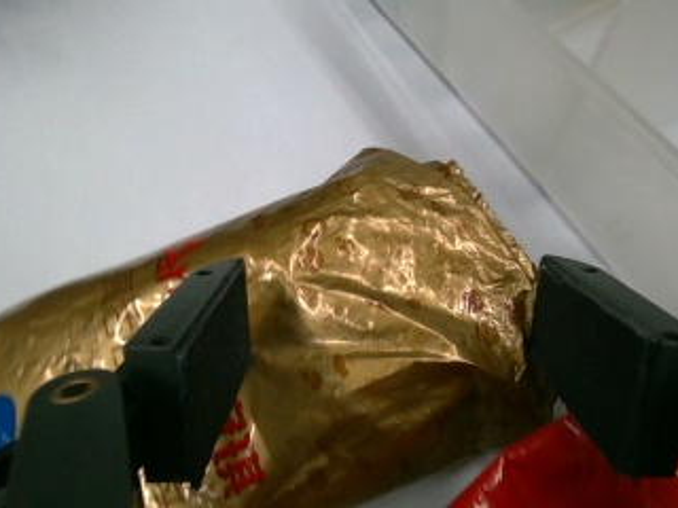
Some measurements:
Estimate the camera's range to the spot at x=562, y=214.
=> approximately 13.7cm
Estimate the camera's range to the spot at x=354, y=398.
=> approximately 8.1cm
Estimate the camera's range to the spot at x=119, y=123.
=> approximately 17.8cm
